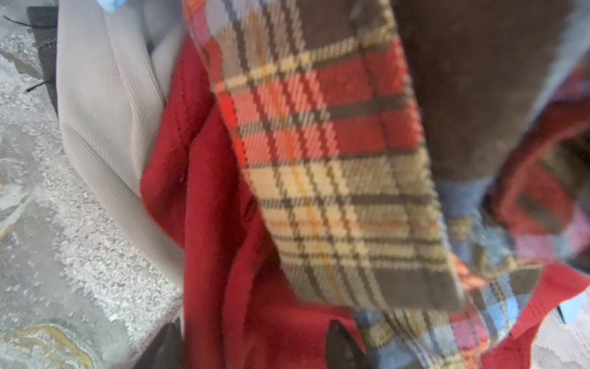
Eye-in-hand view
Estimate the camera's range to the spot at <3, 18>. Report lengths in mm.

116 mm

The spot at <541, 218> and the spot at <111, 245>: which of them is farther from the lens?

the spot at <111, 245>

please estimate depth for the spot at <282, 340>
Report lengths in mm.

109 mm

need distance the spot at <3, 18> to the spot at <411, 328>
Report lengths in mm.

203 mm

please estimate depth for the spot at <130, 192>
Report lengths in mm.

116 mm

Under 200 mm from the camera, the spot at <9, 157>?

yes

I want to know how far the spot at <411, 328> is from the camera. Report lengths in mm.

106 mm

